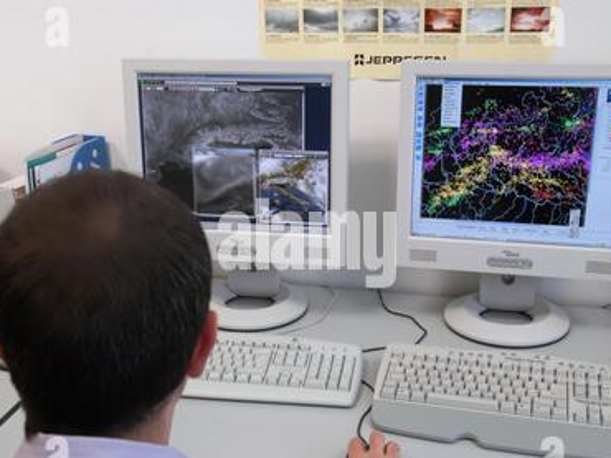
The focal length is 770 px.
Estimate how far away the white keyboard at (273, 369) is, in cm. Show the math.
Opposite edges: (186, 382), (359, 393)
Physical size ~ 27.6 cm
Size in the image = sqrt((359 - 186)**2 + (393 - 382)**2) = 173 px
Depth = focal length * physical size / size in the image = 770 * 27.6 / 173 = 122.8 cm
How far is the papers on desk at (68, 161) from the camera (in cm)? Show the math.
Opposite edges: (25, 170), (108, 146)
Physical size ~ 16.9 cm
Size in the image = sqrt((108 - 25)**2 + (170 - 146)**2) = 86 px
Depth = focal length * physical size / size in the image = 770 * 16.9 / 86 = 151.3 cm
